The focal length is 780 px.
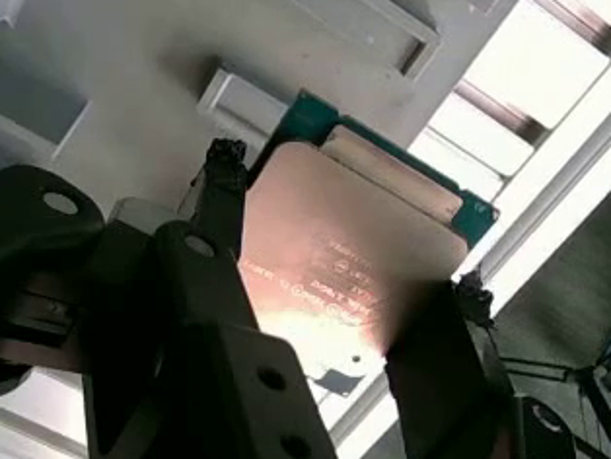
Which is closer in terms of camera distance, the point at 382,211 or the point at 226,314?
the point at 226,314

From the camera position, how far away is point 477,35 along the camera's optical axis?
0.274 metres

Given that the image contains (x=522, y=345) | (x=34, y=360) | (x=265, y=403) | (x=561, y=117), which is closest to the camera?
(x=265, y=403)

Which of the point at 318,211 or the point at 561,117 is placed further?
the point at 561,117

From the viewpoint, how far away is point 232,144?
0.497ft

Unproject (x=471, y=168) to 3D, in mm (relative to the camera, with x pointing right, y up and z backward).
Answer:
(64, 23, -305)

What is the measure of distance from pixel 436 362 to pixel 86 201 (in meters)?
0.072

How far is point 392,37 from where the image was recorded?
0.265m

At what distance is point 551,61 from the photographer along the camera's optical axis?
0.286m

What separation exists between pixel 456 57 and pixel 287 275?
15.5cm

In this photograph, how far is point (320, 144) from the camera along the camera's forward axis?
0.138 metres

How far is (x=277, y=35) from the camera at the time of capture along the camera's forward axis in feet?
0.894

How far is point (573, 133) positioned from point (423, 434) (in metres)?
0.194

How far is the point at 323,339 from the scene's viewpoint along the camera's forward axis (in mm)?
157

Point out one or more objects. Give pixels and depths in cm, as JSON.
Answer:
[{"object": "cpu", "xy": [343, 251], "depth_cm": 15.1}]

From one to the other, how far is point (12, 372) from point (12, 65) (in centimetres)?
20.0

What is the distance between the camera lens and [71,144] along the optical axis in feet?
0.946

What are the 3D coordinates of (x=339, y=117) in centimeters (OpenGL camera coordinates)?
(0.6, 2.0, -14.0)
